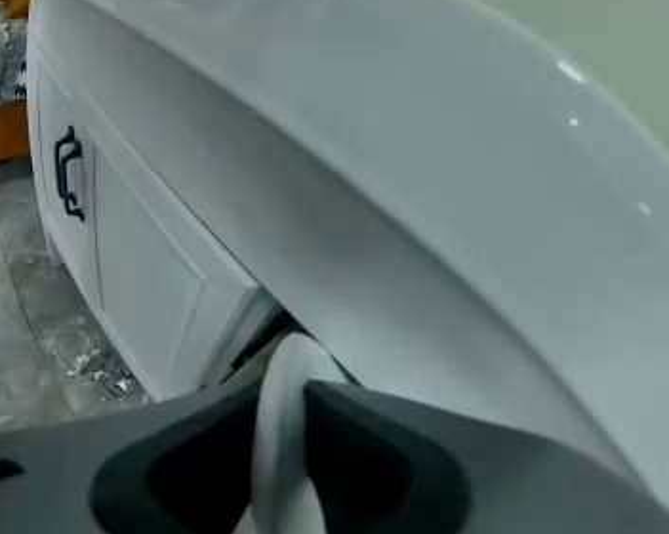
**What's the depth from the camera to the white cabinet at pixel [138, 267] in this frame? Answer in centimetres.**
25.8 cm

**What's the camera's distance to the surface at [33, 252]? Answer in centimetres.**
60.9 cm

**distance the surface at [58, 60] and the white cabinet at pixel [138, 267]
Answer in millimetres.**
289 mm

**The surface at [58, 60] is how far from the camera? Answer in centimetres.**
19.9 cm

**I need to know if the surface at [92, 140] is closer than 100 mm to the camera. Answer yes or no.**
no

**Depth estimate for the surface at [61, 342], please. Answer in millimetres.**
549 mm

